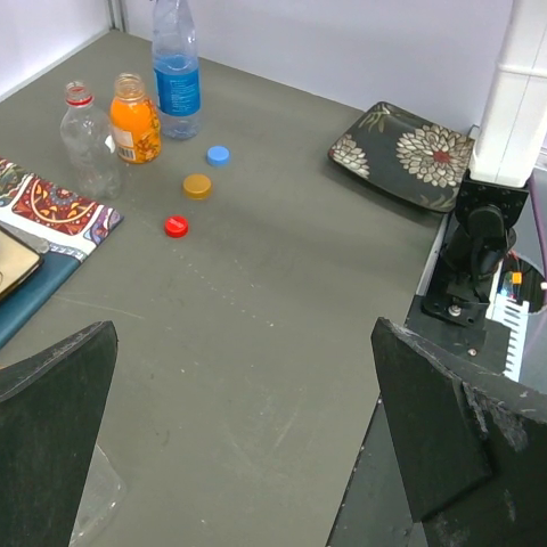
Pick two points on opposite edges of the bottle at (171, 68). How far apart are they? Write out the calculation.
Actual span ~ 6.0 cm
Edge pixels: (154, 70), (198, 67)
Apparent span = sqrt((198 - 154)**2 + (70 - 67)**2) = 44 px
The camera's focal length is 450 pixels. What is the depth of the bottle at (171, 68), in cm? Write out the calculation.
Distance from the camera = focal length * actual span / apparent span = 450 * 6.0 / 44 = 61.4 cm
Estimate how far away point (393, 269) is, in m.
0.560
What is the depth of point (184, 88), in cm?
62.5
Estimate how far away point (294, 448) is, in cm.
42.6
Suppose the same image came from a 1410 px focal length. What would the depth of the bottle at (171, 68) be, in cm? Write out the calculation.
Distance from the camera = focal length * actual span / apparent span = 1410 * 6.0 / 44 = 192.3 cm
